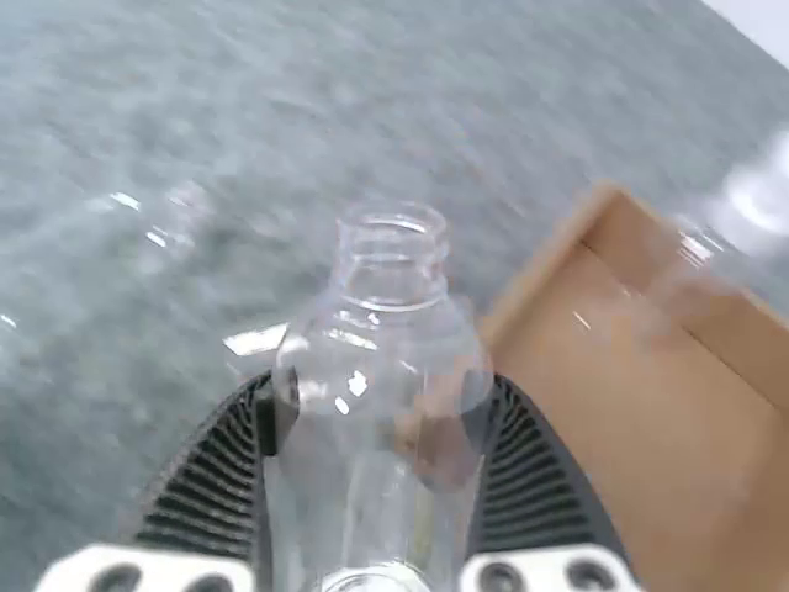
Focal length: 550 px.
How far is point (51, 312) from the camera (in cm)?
25.7
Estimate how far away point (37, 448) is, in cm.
23.9
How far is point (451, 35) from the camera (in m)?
0.347
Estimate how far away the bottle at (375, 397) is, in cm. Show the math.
True span ≈ 4.8 cm
Endpoints: (274, 392), (488, 404)
Span in pixels = √((488 − 274)² + (404 − 392)²) = 214 px
Depth = focal length × true span ÷ span in pixels = 550 × 4.8 ÷ 214 = 12.3 cm
